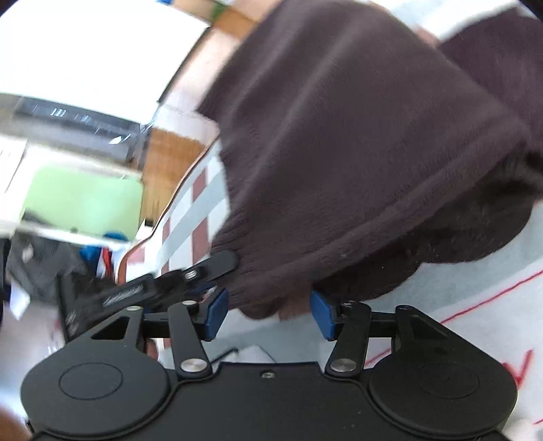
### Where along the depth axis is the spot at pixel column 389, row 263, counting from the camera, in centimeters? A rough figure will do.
17 cm

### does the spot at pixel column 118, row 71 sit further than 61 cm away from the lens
yes

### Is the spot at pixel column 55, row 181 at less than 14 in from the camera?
no

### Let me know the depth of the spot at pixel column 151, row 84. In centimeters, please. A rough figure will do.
134 cm

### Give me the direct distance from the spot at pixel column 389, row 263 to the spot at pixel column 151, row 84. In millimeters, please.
1767 mm

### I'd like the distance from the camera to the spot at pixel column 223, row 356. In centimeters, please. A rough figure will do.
32 cm

